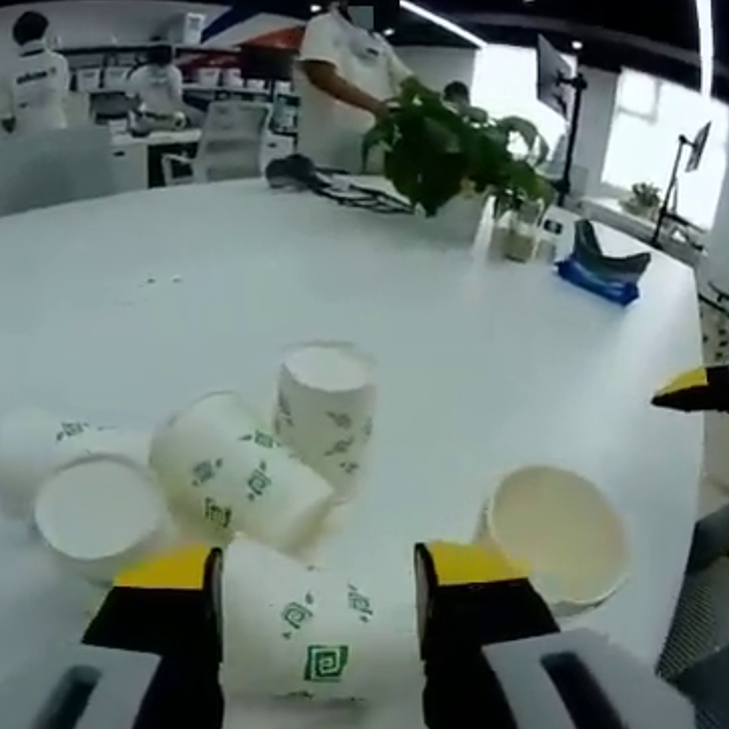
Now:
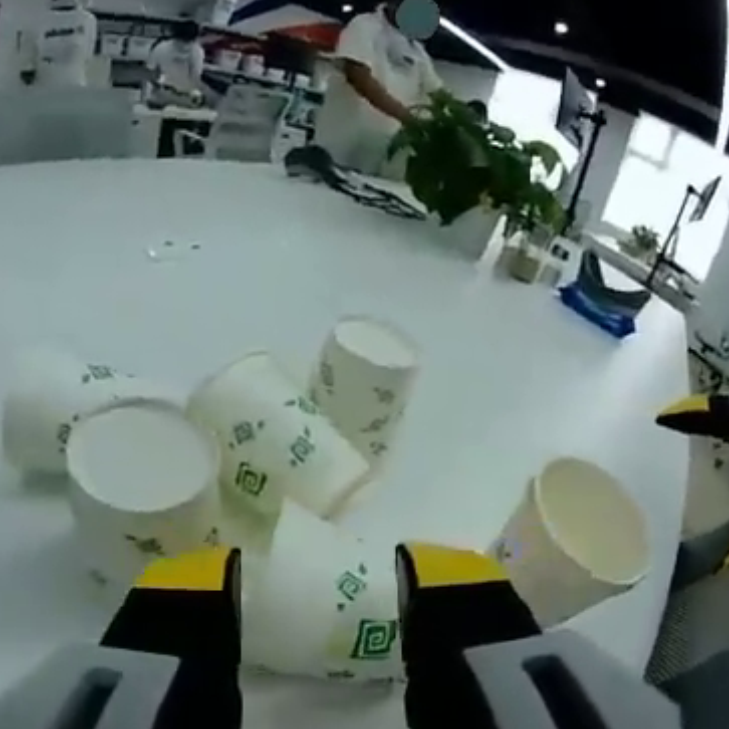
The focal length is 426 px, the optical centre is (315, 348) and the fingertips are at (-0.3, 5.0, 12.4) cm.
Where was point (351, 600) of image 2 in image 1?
[297, 628]
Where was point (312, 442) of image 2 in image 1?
[268, 475]
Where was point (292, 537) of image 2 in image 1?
[243, 571]
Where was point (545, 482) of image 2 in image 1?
[499, 504]
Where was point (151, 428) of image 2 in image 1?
[106, 481]
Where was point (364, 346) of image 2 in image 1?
[315, 373]
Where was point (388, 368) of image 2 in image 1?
[340, 392]
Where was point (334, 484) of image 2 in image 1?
[291, 515]
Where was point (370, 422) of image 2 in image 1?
[333, 445]
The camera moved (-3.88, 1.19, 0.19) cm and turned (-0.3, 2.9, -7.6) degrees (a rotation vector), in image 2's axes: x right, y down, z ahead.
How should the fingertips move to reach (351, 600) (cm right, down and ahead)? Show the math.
Match in image 1: (297, 628)
Lens distortion: too large to triangulate
Estimated depth ≈ 12.8 cm
Right of the camera ≈ 1.3 cm
Down from the camera ≈ 8.7 cm
From the fingertips = (right, down, depth) − fingertips = (1.3, 8.7, 12.8) − (-0.3, 5.0, 12.4) = (1.6, 3.7, 0.4) cm
Would closing now pinch that exact spot? no
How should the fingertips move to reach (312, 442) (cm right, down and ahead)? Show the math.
Match in image 1: (268, 475)
Lens distortion: small
With the camera's turn undone = (268, 475) rotated by (0.3, -2.9, 7.6) degrees = (230, 465)
Shift in x = 230 − 312 = -82 px
Pixels from centre = 230 − 315 = -85 px
Depth = (focal length × move right − pixels from centre × move ahead) ÷ shift = (426 × (-3.88) − (-85) × 0.19) ÷ (-82) = (-1652.88 − (-16.15)) ÷ (-82) = -1636.73 ÷ (-82) = 20.0 cm
Right of the camera = (x − centre x) × depth ÷ focal length = (312 − 315) × 20.0 ÷ 426 = -0.1 cm
Down from the camera = (y − centre y) × depth ÷ focal length = (442 − 348) × 20.0 ÷ 426 = 4.4 cm
From the fingertips = (right, down, depth) − fingertips = (-0.1, 4.4, 20.0) − (-0.3, 5.0, 12.4) = (0.2, -0.6, 7.6) cm
Would closing now pinch that exact spot? no
